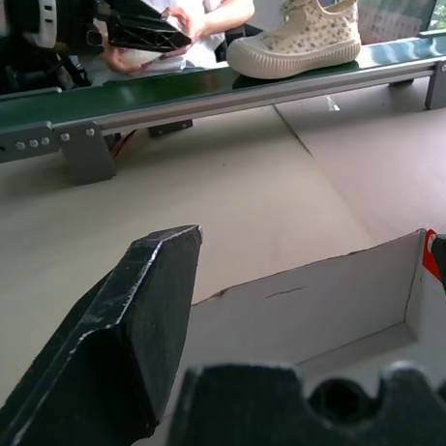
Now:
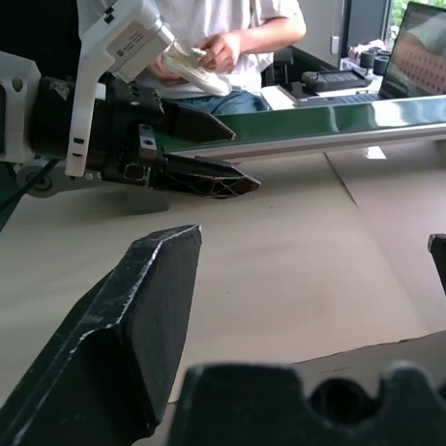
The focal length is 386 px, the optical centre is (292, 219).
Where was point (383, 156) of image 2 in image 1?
[336, 107]
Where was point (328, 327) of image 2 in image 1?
[286, 268]
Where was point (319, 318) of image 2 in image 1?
[277, 261]
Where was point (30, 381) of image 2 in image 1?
on the gripper
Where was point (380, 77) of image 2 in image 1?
hidden
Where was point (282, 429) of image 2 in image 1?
on the gripper
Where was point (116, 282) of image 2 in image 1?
on the gripper
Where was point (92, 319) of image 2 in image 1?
on the gripper
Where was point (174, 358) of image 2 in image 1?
on the gripper
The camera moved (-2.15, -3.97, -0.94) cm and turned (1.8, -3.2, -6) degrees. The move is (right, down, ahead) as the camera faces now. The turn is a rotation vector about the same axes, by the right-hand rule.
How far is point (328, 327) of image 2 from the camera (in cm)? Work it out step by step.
Match in image 1: (286, 268)
Lens distortion: small
Corrected for the turn = (286, 268) rotated by (-1.8, 3.2, 6) degrees = (302, 281)
Shift in y = 281 − 327 = -46 px
Pixels from centre = 281 − 219 = 62 px
Depth = (focal length × move down − pixels from centre × move ahead) ÷ shift = (386 × (-3.97) − 62 × (-0.94)) ÷ (-46) = (-1532.42 − (-58.28)) ÷ (-46) = -1474.14 ÷ (-46) = 32.0 cm
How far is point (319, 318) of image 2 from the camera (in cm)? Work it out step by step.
Match in image 1: (277, 261)
Lens distortion: small
Corrected for the turn = (277, 261) rotated by (-1.8, 3.2, 6) degrees = (294, 273)
Shift in y = 273 − 318 = -45 px
Pixels from centre = 273 − 219 = 54 px
Depth = (focal length × move down − pixels from centre × move ahead) ÷ shift = (386 × (-3.97) − 54 × (-0.94)) ÷ (-45) = (-1532.42 − (-50.76)) ÷ (-45) = -1481.66 ÷ (-45) = 32.9 cm
